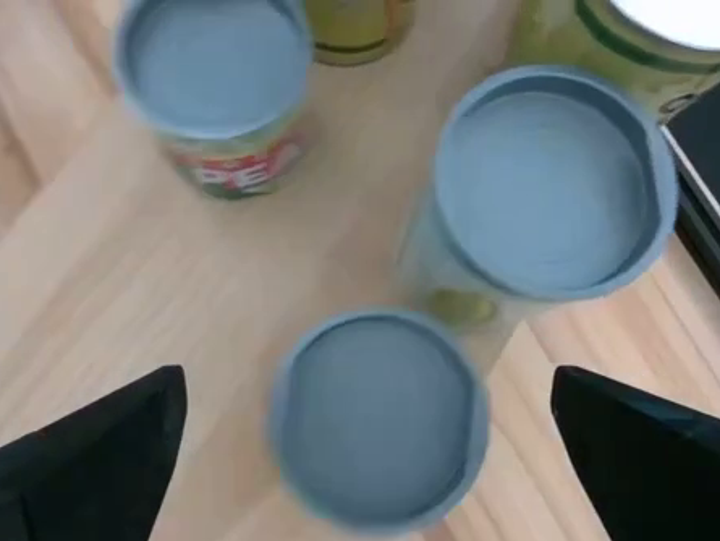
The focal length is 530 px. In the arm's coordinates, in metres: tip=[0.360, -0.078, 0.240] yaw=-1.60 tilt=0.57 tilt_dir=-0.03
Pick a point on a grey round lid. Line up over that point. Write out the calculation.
Grey round lid: at (381, 421)
Where the gripper would land: (362, 391)
Error right in the image ≈ 0.006 m
Error up in the image ≈ -0.009 m
Image right, in the arm's axes = (cos(yaw), sin(yaw)) = (cos(-1.60), sin(-1.60)) = (-0.029, -1.000)
Image up, in the arm's axes = (-sin(yaw), cos(yaw)) = (1.000, -0.029)
Move = error right × image right + error up × image up = 0.006 × (-0.029, -1.000) + (-0.009) × (1.000, -0.029) = (-0.009, -0.006) m
Target = tip + move = (0.360, -0.078) + (-0.009, -0.006) = (0.351, -0.084) m
Distance to move = √((-0.009)² + (-0.006)²) = 0.011 m
Lined up before the move (within 0.02 m)? 0.011 < 0.02, so yes
